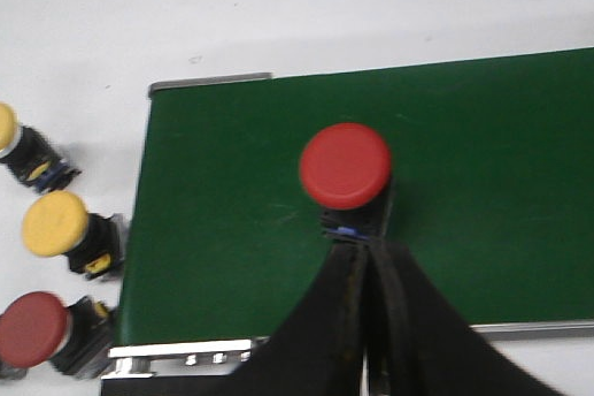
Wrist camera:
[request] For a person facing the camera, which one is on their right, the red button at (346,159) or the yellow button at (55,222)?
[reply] the yellow button
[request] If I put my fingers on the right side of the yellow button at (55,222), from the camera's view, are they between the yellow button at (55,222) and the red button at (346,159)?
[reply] yes
